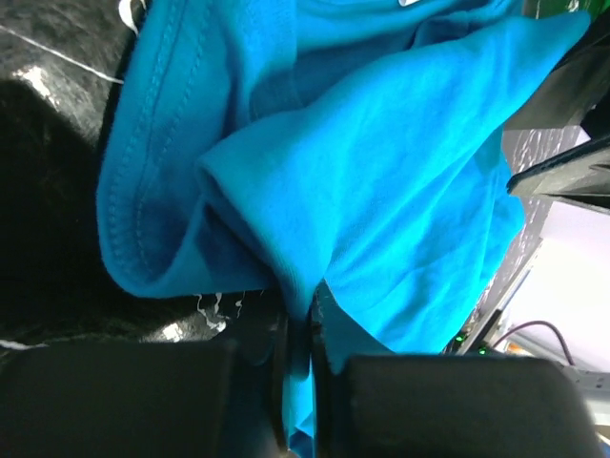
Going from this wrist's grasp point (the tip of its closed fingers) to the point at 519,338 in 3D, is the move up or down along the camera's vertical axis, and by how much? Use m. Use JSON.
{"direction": "down", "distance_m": 0.243}

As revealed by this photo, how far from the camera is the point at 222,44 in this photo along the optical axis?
92 millimetres

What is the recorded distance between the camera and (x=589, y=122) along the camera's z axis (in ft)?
0.753

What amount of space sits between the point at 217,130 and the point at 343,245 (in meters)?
0.069

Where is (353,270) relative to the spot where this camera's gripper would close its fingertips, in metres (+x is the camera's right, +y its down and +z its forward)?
(0.022, -0.003, 0.010)

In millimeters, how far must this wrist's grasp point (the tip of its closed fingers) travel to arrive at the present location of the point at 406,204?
59

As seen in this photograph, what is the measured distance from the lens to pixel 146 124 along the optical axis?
0.284 feet

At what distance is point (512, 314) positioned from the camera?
84.1 cm

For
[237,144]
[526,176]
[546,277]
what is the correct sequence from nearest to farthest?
[237,144], [526,176], [546,277]

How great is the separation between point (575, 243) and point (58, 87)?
875 millimetres

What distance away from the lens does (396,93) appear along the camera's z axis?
0.132m

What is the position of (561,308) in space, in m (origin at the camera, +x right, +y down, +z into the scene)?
(0.575, 0.171, 0.827)

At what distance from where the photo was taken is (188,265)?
0.100 m

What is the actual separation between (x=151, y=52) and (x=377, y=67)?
7.4cm

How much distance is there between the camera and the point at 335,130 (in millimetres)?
114

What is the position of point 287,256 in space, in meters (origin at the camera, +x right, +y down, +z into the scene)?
(-0.005, 0.007, 0.105)

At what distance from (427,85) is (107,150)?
0.376ft

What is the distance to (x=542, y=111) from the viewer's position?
0.222 metres

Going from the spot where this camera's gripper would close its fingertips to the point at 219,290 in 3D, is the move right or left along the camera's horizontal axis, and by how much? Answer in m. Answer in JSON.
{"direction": "left", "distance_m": 0.023}

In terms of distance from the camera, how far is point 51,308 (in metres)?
0.090

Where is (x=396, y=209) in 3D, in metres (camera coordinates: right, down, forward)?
(0.038, -0.010, 0.158)

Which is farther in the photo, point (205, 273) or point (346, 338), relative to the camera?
point (205, 273)

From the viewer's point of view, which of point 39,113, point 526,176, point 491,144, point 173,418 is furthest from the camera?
point 491,144

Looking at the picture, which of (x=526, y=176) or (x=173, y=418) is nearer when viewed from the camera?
(x=173, y=418)

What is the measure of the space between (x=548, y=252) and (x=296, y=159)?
84.6 cm

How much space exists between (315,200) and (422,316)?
4.56 inches

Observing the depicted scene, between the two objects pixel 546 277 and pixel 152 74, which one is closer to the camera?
pixel 152 74
